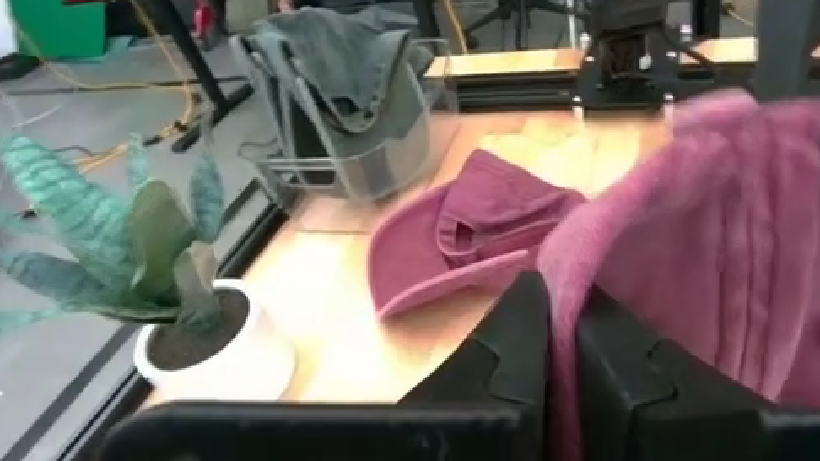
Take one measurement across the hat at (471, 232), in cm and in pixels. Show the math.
Real size ~ 20.1 cm
Endpoints: (376, 309), (540, 179)
Size in the image = sqrt((540 - 376)**2 + (309 - 179)**2) = 209 px
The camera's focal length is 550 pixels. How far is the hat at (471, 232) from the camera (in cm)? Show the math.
Distance = focal length * real size / size in the image = 550 * 20.1 / 209 = 52.9 cm
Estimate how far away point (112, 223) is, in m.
0.382
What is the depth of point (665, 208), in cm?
11.2
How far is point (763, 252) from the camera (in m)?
0.126
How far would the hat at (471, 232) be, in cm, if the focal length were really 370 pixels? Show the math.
Distance = focal length * real size / size in the image = 370 * 20.1 / 209 = 35.6 cm
